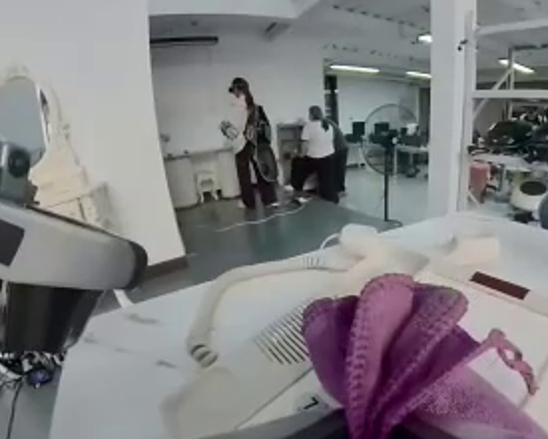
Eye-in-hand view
- Distance (the spot at column 331, row 202, the spot at column 192, row 44) (feet): 10
- Distance (the spot at column 274, row 286, the spot at column 443, row 156) (feet): 7
- measured distance the spot at column 543, row 374 to the spot at column 260, row 224 (feet): 11
- depth reading for the spot at column 274, row 286 (feet): 1
- distance from camera to the spot at column 443, row 156 (feet): 6
